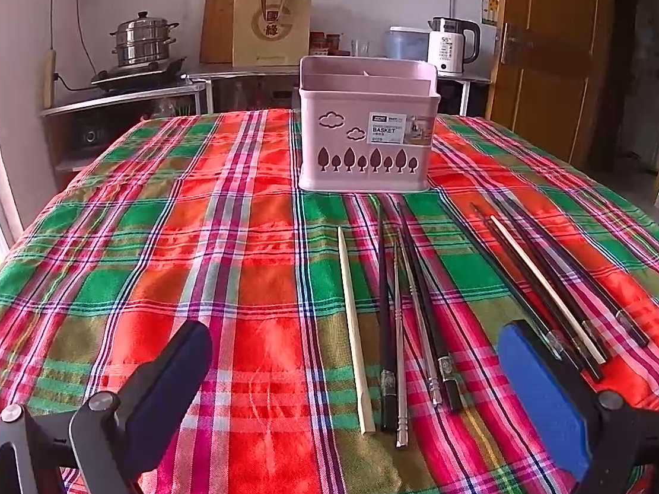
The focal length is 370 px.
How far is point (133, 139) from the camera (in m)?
0.532
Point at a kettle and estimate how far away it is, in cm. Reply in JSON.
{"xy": [448, 41], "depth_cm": 126.0}
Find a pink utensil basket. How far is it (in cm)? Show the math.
Position in the image: (369, 114)
Edges: (301, 123), (433, 126)
Size in the image = √((433 - 301)² + (126 - 123)²) = 132 px
Actual size ≈ 13.8 cm
Distance = focal length · actual size / size in the image = 370 · 13.8 / 132 = 38.7 cm
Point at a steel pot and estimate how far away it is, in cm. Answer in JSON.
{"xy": [142, 41], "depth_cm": 112.5}
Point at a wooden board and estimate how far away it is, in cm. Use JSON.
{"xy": [217, 12], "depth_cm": 137.3}
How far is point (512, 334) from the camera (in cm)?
10.0
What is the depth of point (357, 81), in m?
0.387
